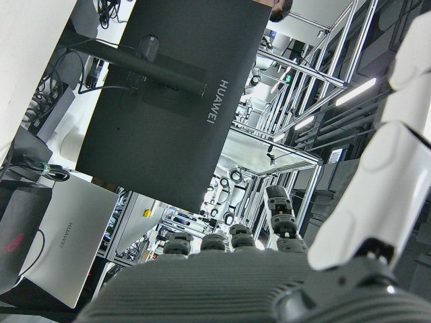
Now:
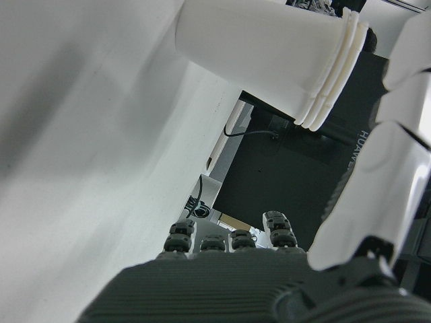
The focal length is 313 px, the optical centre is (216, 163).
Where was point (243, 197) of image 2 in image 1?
[105, 157]
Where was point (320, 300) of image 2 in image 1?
on the gripper
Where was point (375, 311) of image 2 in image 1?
on the gripper
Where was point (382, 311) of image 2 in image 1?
on the gripper
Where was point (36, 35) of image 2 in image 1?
out of view
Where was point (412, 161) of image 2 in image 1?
moved
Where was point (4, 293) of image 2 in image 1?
out of view
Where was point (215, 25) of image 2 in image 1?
out of view
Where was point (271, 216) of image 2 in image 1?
moved
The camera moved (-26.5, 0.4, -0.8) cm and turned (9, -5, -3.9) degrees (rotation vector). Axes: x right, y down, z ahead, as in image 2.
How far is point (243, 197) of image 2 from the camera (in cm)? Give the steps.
In image 1: (105, 157)
Lens distortion: small
Without the rotation = (105, 157) rotated by (-9, 5, 3.9) degrees = (133, 199)
Disparity in x = 133 − 243 = -110 px
Pixels from centre = 133 − 216 = -83 px
Depth = (focal length × move right − pixels from centre × move ahead) / disparity = (313 × (-26.5) − (-83) × (-0.8)) / (-110) = (-8294.5 − 66.4) / (-110) = -8360.9 / (-110) = 76.0 cm
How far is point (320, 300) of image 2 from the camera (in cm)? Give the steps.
In image 1: it moves with the camera, so can't triangulate
Estimated depth ≈ 8.4 cm
